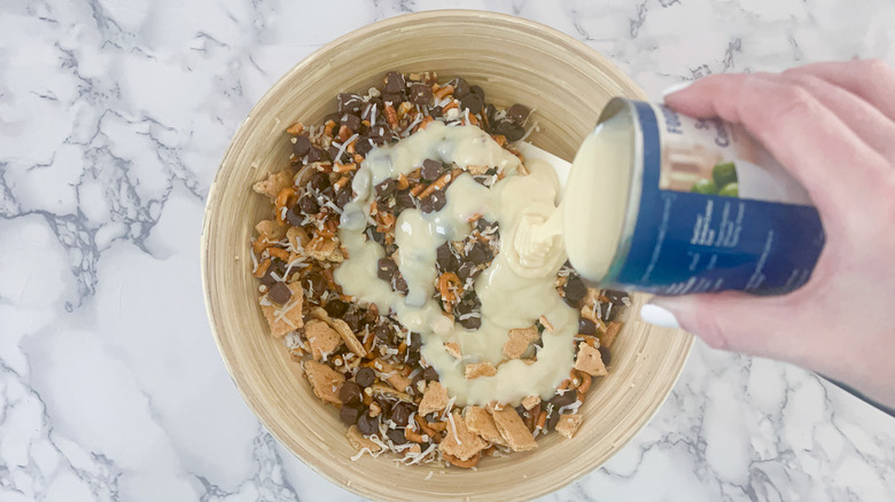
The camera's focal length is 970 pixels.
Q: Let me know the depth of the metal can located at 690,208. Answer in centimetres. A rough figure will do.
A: 31
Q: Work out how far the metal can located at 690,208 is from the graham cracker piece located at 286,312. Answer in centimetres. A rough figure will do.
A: 21
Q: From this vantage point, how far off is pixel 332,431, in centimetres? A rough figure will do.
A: 45
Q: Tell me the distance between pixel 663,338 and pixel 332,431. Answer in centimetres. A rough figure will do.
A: 16
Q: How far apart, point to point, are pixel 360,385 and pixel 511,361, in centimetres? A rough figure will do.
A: 7
